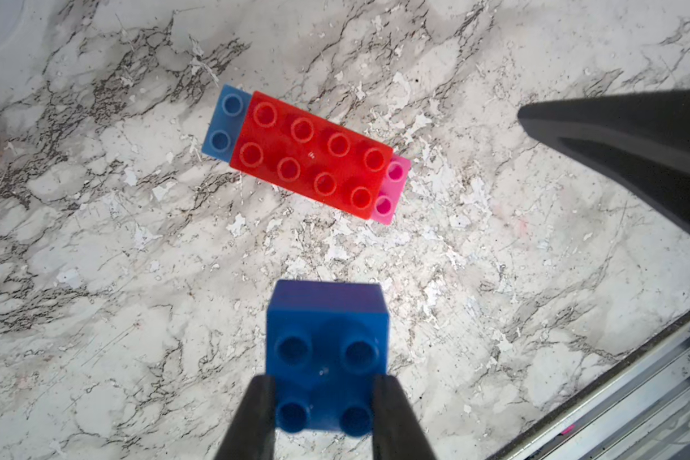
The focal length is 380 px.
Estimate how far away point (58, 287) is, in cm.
28.1
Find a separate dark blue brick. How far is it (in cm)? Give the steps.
Location: (328, 321)
Endpoints: (266, 355), (386, 361)
Apparent size = sqrt((386 - 266)**2 + (361 - 355)**2) = 120 px
Real size ~ 2.7 cm
Distance = focal length * real size / apparent size = 380 * 2.7 / 120 = 8.6 cm
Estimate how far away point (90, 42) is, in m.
0.27
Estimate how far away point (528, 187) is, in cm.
31.9
